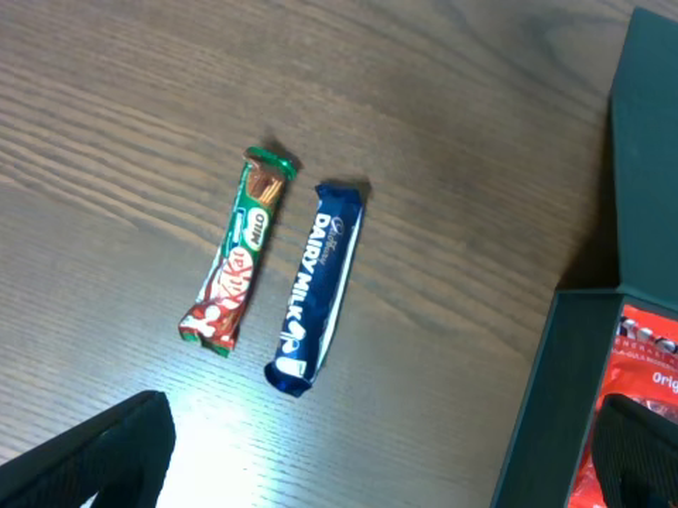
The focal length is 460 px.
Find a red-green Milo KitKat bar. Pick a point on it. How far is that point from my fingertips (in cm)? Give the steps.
Where the fingertips would meet: at (374, 417), depth ≈ 9.5 cm
Red-green Milo KitKat bar: at (208, 325), depth ≈ 29.9 cm
Ahead = object depth - fingertip depth = 29.9 - 9.5 = 20.4 cm
Right of the fingertips ≈ -11.1 cm
Down from the fingertips ≈ 1.2 cm
Straight-line distance = sqrt(ahead^2 + right^2 + down^2) = sqrt(20.4^2 + (-11.1)^2 + 1.2^2) = 23.3 cm
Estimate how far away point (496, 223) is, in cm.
34.5
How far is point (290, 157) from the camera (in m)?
0.34
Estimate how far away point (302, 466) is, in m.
0.32
